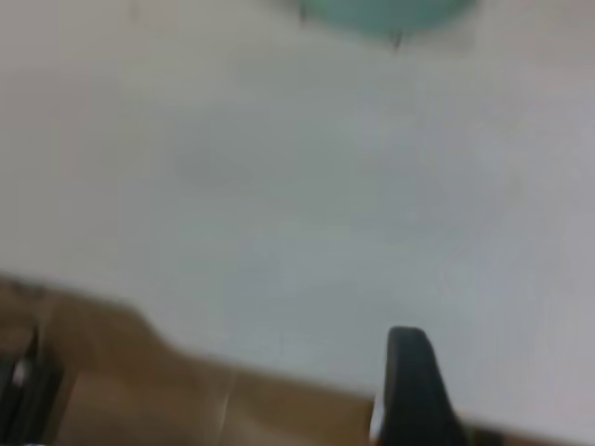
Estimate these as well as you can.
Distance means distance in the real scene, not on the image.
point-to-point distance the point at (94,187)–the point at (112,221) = 0.034 m
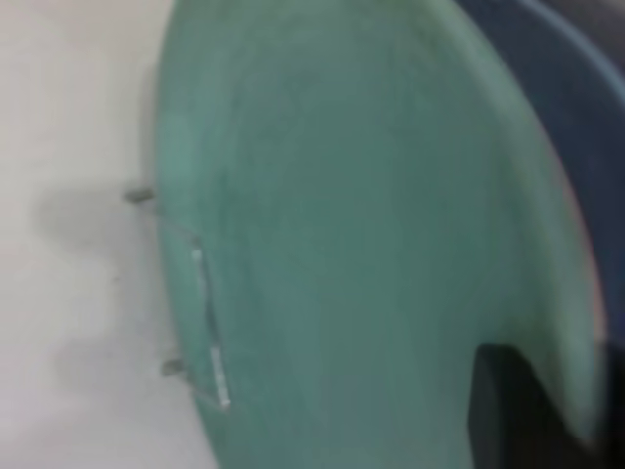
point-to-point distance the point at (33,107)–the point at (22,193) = 0.040 m
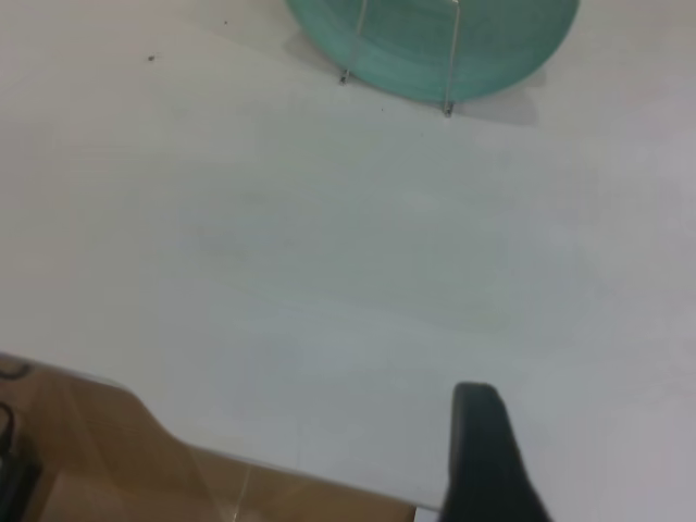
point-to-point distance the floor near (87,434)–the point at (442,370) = 0.220 m
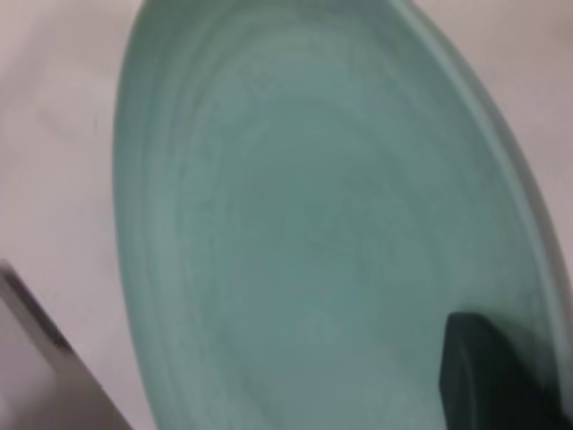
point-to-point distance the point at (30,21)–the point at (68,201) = 0.223 m
